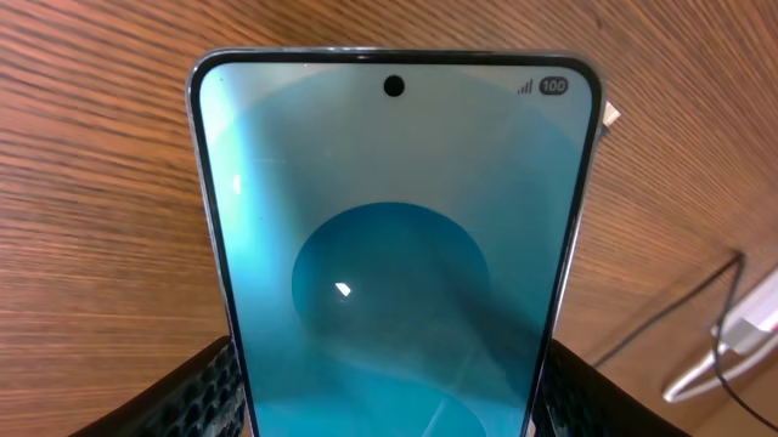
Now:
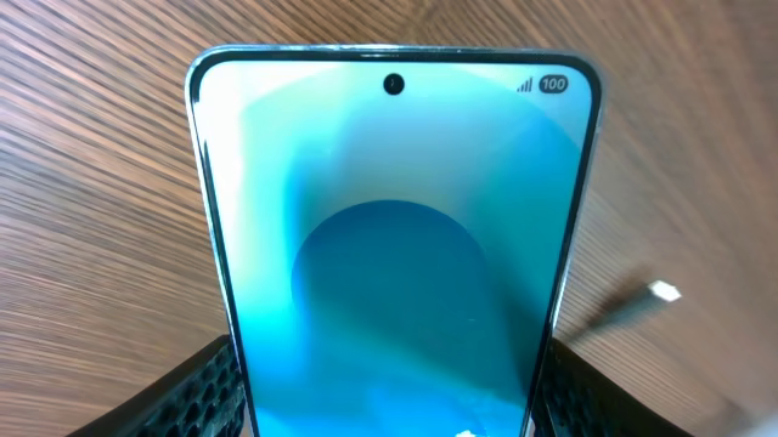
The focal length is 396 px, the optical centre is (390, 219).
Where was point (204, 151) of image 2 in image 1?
moved
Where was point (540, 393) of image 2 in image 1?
on the gripper
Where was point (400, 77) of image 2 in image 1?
moved
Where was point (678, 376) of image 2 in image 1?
[659, 229]
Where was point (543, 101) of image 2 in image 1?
moved
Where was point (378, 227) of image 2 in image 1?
moved
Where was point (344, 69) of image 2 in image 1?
moved
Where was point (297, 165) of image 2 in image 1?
moved
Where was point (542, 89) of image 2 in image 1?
moved
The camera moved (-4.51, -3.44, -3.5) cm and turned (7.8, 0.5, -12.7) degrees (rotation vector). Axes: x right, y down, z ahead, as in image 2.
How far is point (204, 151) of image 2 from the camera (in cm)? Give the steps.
Match in image 1: it moved, so can't triangulate
Estimated depth ≈ 7.1 cm
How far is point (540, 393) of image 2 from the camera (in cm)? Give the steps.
Match in image 1: it moves with the camera, so can't triangulate
Estimated depth ≈ 9.0 cm
